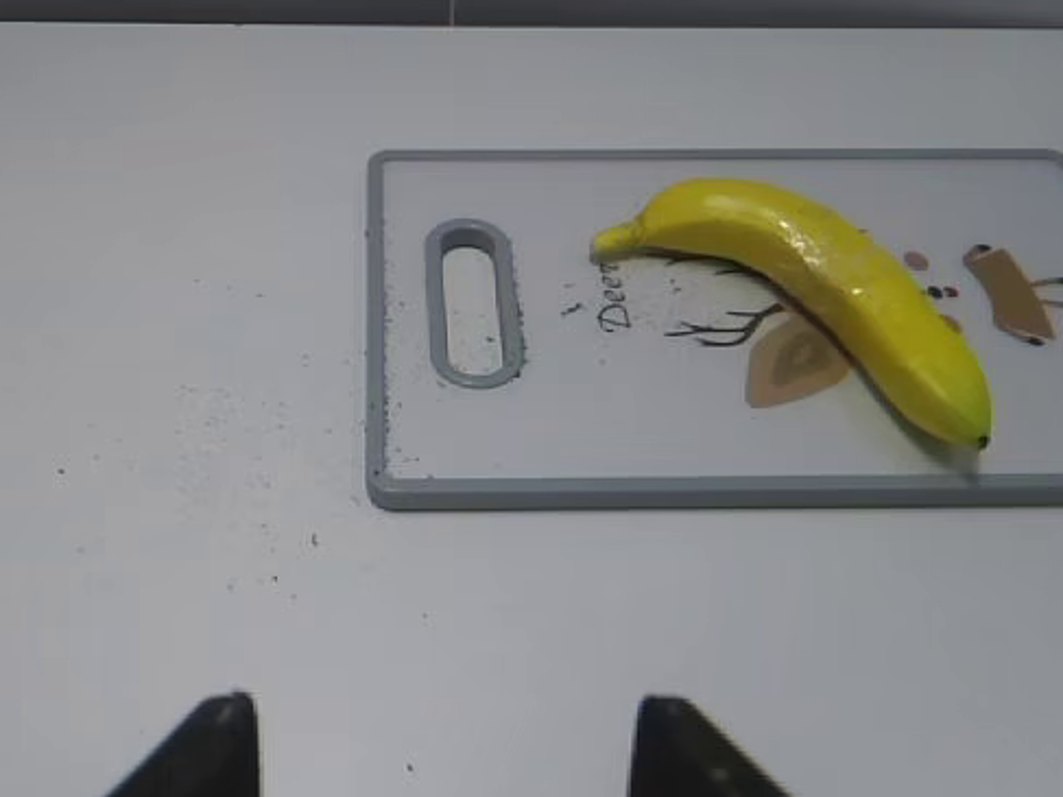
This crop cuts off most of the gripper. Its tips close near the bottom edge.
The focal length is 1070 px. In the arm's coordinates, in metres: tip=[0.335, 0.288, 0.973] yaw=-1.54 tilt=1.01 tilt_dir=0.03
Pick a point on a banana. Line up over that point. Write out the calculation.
Banana: pixel (780, 234)
Spot straight below the gripper: below the picture
Gap right in the picture ≈ 0.152 m
Gap up in the picture ≈ 0.332 m
Picture right, in the arm's axes = (cos(yaw), sin(yaw)) = (cos(-1.54), sin(-1.54)) = (0.031, -1.000)
Picture up, in the arm's axes = (-sin(yaw), cos(yaw)) = (1.000, 0.031)
Move = gap right · picture right + gap up · picture up = 0.152 · (0.031, -1.000) + 0.332 · (1.000, 0.031) = (0.337, -0.142) m
New position = tip + move = (0.335, 0.288) + (0.337, -0.142) = (0.672, 0.146) m
Length of the move = √(0.337² + (-0.142)²) = 0.366 m
Lined up before the move (within 0.02 m)? 0.366 ≥ 0.02, so no
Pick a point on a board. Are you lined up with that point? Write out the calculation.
Board: pixel (649, 381)
Spot straight below the gripper: below the picture
Gap right in the picture ≈ 0.093 m
Gap up in the picture ≈ 0.270 m
Picture right, in the arm's axes = (cos(yaw), sin(yaw)) = (cos(-1.54), sin(-1.54)) = (0.031, -1.000)
Picture up, in the arm's axes = (-sin(yaw), cos(yaw)) = (1.000, 0.031)
Move = gap right · picture right + gap up · picture up = 0.093 · (0.031, -1.000) + 0.270 · (1.000, 0.031) = (0.273, -0.085) m
New position = tip + move = (0.335, 0.288) + (0.273, -0.085) = (0.608, 0.203) m
Length of the move = √(0.273² + (-0.085)²) = 0.286 m
Lined up (within 0.02 m)? 0.286 ≥ 0.02, so no
